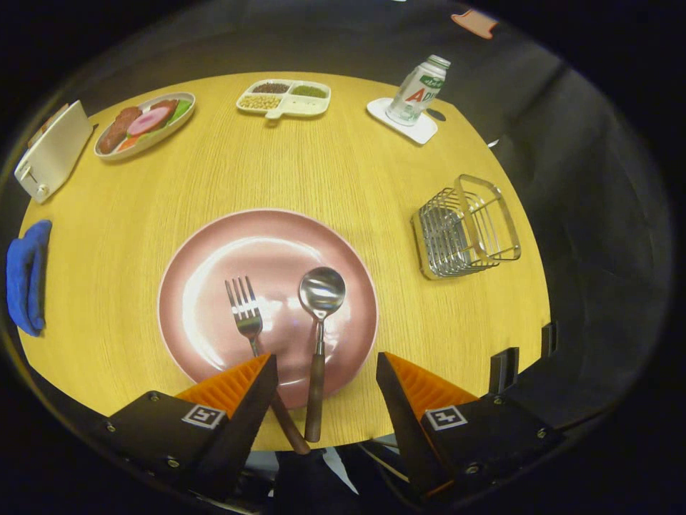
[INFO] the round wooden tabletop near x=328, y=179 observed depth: 0.276 metres
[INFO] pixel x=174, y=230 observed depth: 0.201 metres
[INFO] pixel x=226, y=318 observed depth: 0.184 metres
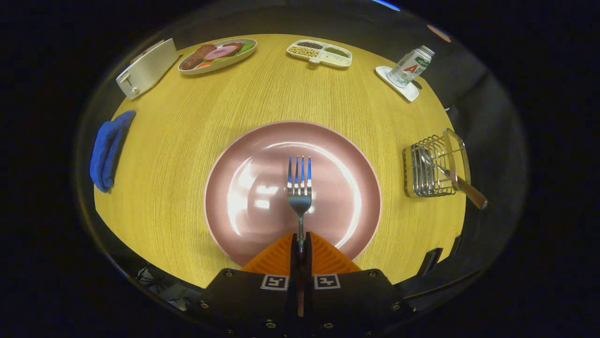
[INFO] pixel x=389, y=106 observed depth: 0.250 metres
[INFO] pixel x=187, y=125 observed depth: 0.174 metres
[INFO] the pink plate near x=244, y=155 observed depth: 0.165 metres
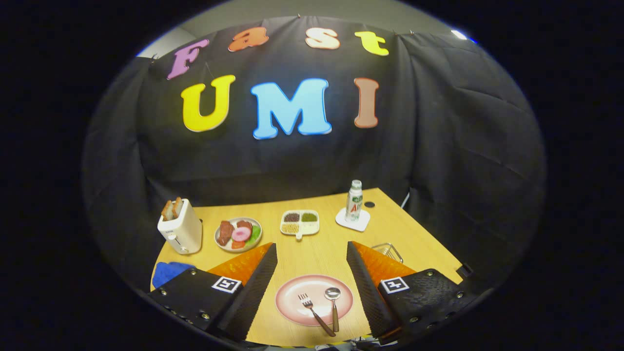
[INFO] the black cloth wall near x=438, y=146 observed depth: 0.663 metres
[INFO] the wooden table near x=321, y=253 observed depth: 0.484 metres
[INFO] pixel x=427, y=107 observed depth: 0.643 metres
